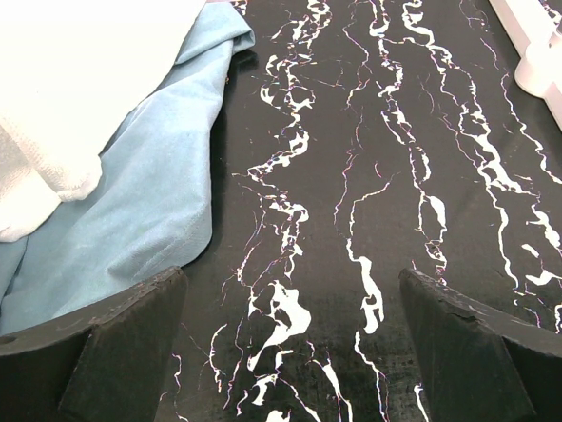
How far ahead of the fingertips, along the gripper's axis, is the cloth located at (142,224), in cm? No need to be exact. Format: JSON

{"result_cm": 9}

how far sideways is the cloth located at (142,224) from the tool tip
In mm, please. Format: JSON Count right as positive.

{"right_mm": -109}

